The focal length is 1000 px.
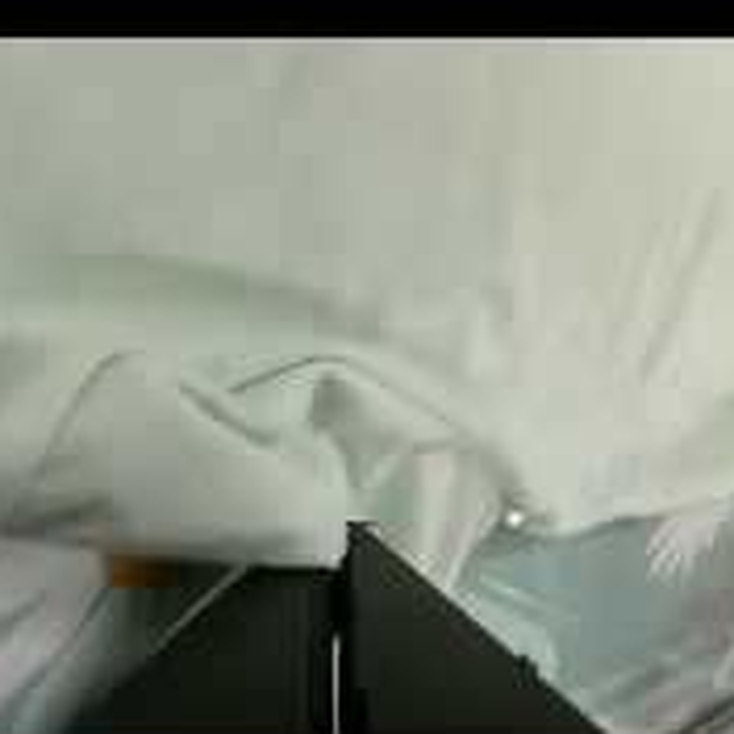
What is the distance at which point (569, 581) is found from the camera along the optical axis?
387 millimetres

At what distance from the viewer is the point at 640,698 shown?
1.642ft

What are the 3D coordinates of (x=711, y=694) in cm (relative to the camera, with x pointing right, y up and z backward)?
(20.4, -19.5, -59.2)

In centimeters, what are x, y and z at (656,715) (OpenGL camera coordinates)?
(15.5, -18.7, -53.3)

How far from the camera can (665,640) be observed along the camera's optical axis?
49.4cm

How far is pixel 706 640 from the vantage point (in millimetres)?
545

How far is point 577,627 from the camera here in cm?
41.0

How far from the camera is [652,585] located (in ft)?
1.486

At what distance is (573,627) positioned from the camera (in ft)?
1.335

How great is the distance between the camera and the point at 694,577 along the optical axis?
0.491m

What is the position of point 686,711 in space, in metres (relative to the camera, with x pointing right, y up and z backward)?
(0.182, -0.197, -0.569)

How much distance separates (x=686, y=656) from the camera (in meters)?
0.528
